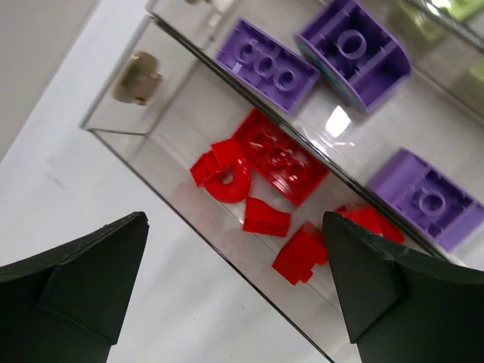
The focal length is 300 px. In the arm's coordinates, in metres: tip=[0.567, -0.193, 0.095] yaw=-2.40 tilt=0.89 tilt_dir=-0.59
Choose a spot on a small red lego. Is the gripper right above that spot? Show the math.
Small red lego: at (262, 219)
Going straight down, the gripper lands at: (260, 206)
Offset right in the image ≈ 0.003 m
Offset up in the image ≈ -0.008 m
Image right, in the arm's axes = (cos(yaw), sin(yaw)) = (cos(-2.40), sin(-2.40)) = (-0.737, -0.675)
Image up, in the arm's axes = (-sin(yaw), cos(yaw)) = (0.675, -0.737)
Move = offset right × image right + offset up × image up = 0.003 × (-0.737, -0.675) + (-0.008) × (0.675, -0.737) = (-0.008, 0.004) m
Target = tip + move = (0.567, -0.193) + (-0.008, 0.004) = (0.559, -0.189) m
Length of the move = √((-0.008)² + 0.004²) = 0.009 m
Lined up (within 0.02 m)? 0.009 < 0.02, so yes
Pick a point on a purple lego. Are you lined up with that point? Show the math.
Purple lego: at (261, 62)
Going straight down, the gripper lands at: (260, 206)
Offset right in the image ≈ 0.005 m
Offset up in the image ≈ 0.093 m
Image right, in the arm's axes = (cos(yaw), sin(yaw)) = (cos(-2.40), sin(-2.40)) = (-0.737, -0.675)
Image up, in the arm's axes = (-sin(yaw), cos(yaw)) = (0.675, -0.737)
Move = offset right × image right + offset up × image up = 0.005 × (-0.737, -0.675) + 0.093 × (0.675, -0.737) = (0.059, -0.072) m
Target = tip + move = (0.567, -0.193) + (0.059, -0.072) = (0.626, -0.265) m
Length of the move = √(0.059² + (-0.072)²) = 0.093 m
Lined up (within 0.02 m)? 0.093 ≥ 0.02, so no
